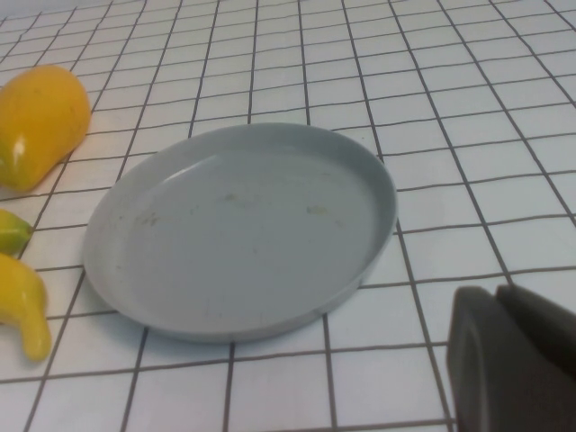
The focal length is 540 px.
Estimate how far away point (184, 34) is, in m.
0.661
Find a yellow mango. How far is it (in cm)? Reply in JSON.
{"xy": [45, 105], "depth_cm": 43.8}
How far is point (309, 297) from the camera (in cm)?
31.3
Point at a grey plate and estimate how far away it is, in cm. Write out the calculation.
Location: (240, 233)
Edges: (84, 257), (396, 209)
Apparent size = √((396 − 84)² + (257 − 209)²) = 316 px
Real size ≈ 19.7 cm
Distance = focal length × real size ÷ apparent size = 540 × 19.7 ÷ 316 = 33.7 cm
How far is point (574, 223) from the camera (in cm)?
33.9
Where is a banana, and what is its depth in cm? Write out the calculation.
Location: (14, 229)
Edges: (16, 216), (16, 252)
Apparent size = 252 − 216 = 36 px
Real size ≈ 2.5 cm
Distance = focal length × real size ÷ apparent size = 540 × 2.5 ÷ 36 = 37.5 cm
